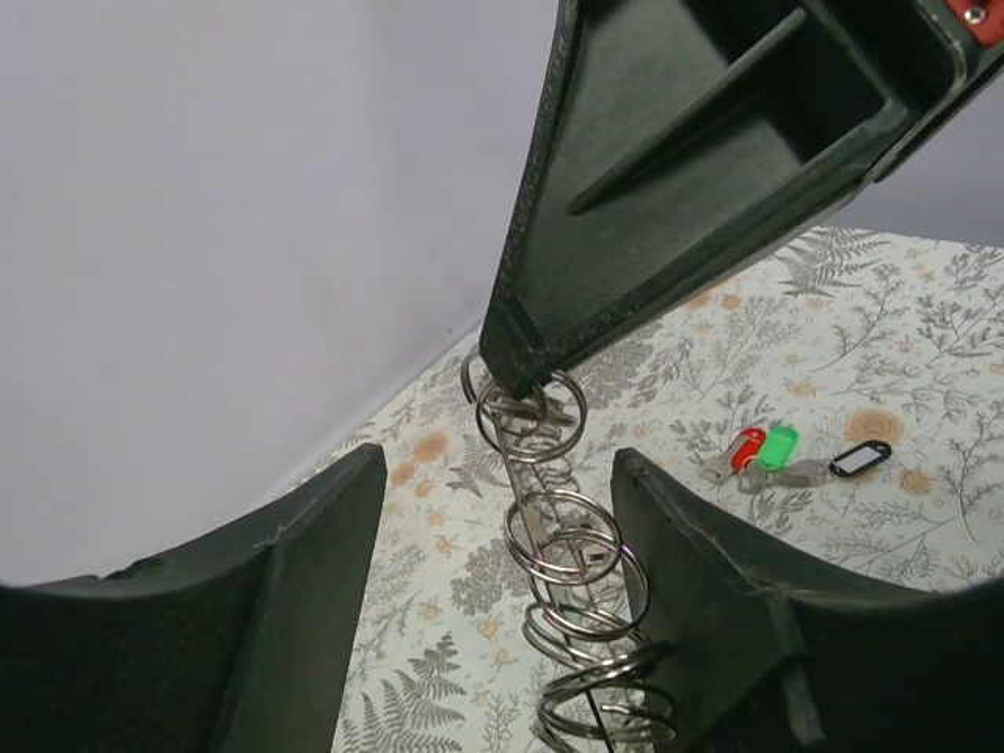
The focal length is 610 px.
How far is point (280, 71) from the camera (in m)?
0.573
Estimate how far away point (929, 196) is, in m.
0.614
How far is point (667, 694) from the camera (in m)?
0.105
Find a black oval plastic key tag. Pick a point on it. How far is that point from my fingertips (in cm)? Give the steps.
Where the fingertips would meet: at (490, 461), depth ≈ 14.9 cm
Black oval plastic key tag: at (869, 454), depth ≈ 45.6 cm
Ahead = object depth - fingertip depth = 45.6 - 14.9 = 30.7 cm
Right of the fingertips ≈ 27.8 cm
Down from the fingertips ≈ 3.4 cm
Total distance = √(ahead² + right² + down²) = √(30.7² + 27.8² + 3.4²) = 41.6 cm
